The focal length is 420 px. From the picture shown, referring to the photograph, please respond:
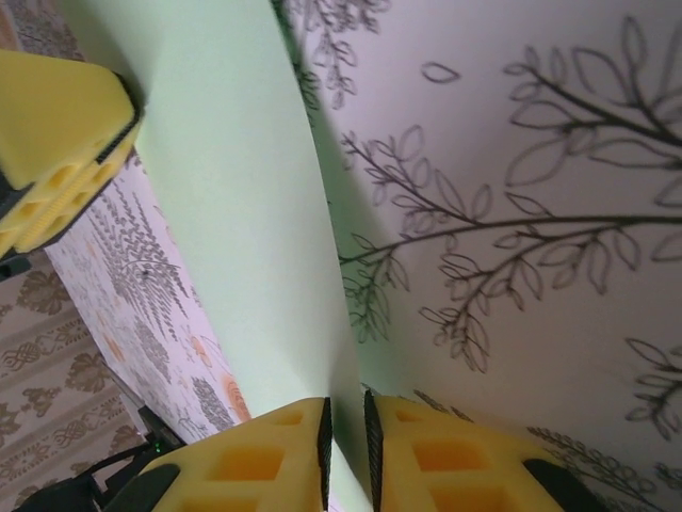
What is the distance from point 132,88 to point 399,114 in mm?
102

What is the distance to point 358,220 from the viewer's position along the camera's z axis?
81 mm

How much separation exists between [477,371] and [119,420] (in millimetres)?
759

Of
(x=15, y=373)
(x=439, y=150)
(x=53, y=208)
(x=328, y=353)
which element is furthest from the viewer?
(x=15, y=373)

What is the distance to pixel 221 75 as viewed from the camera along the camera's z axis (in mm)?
91

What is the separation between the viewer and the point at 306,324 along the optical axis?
0.110 meters

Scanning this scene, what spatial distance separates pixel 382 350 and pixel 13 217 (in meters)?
0.099

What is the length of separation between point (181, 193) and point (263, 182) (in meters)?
0.050

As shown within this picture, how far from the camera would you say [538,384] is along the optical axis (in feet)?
0.220

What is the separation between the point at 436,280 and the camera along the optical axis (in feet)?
0.240

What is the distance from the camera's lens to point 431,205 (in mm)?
67

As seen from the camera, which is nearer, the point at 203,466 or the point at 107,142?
the point at 203,466

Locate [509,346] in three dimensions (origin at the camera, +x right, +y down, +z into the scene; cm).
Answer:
(2.7, 1.5, 6.8)

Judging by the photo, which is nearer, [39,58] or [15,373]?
[39,58]

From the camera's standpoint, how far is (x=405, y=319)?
0.084 metres

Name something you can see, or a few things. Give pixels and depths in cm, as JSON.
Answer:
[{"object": "sheet", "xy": [234, 213], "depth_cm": 11.4}, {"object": "tabletop", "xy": [533, 160], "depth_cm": 5.3}]

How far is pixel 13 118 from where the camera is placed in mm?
96

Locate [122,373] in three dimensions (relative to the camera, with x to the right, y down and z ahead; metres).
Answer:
(-0.278, 0.148, 0.516)
